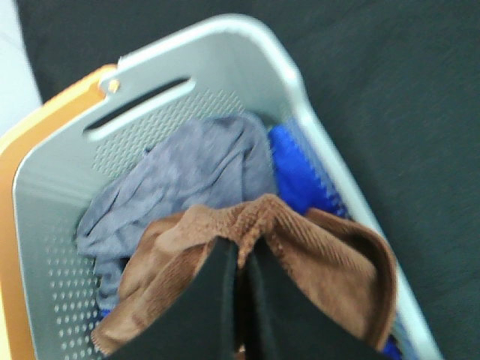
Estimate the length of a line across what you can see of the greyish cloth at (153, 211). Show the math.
Physical size ≈ 22.7 cm
Endpoints: (90, 257), (265, 131)
Apparent size = √((265 − 90)² + (257 − 131)²) = 216 px
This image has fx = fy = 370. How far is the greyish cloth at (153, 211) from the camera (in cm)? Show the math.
Depth = focal length × physical size ÷ apparent size = 370 × 22.7 ÷ 216 = 38.9 cm
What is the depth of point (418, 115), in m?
0.42
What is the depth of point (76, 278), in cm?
36.0
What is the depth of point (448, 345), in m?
0.36
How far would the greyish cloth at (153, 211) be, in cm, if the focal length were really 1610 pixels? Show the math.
Depth = focal length × physical size ÷ apparent size = 1610 × 22.7 ÷ 216 = 169.2 cm
